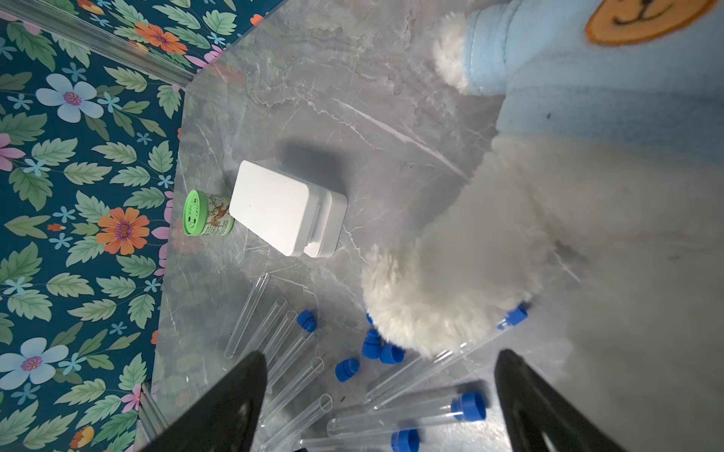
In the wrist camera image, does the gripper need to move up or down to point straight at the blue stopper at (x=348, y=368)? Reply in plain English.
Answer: From the wrist cam's viewpoint, getting the tool on the blue stopper at (x=348, y=368) means going down.
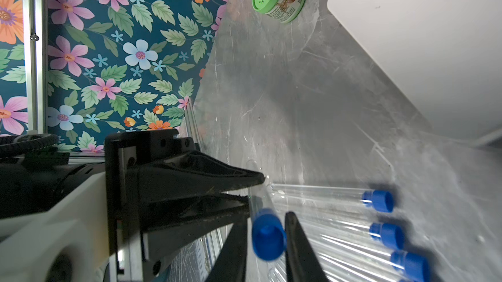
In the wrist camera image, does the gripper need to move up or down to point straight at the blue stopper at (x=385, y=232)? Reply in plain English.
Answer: From the wrist cam's viewpoint, getting the tool on the blue stopper at (x=385, y=232) means going down.
